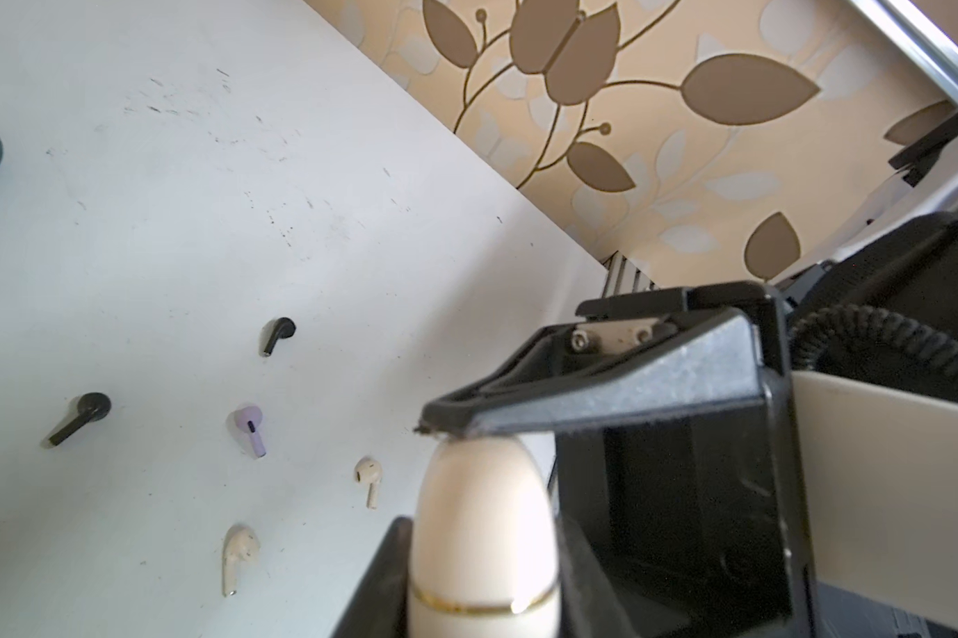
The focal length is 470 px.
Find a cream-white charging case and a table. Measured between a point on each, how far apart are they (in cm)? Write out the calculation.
Cream-white charging case: at (486, 577), depth ≈ 6.3 cm
Table: at (108, 79), depth ≈ 42.3 cm
Gap across the image ≈ 40.0 cm
Depth gap = 42.3 - 6.3 = 36.0 cm
Straight-line distance = √(gap across the image² + depth gap²) = √(40.0² + 36.0²) = 53.8 cm
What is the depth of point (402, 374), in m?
0.41
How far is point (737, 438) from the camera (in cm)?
12.0
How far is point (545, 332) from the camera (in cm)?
14.6
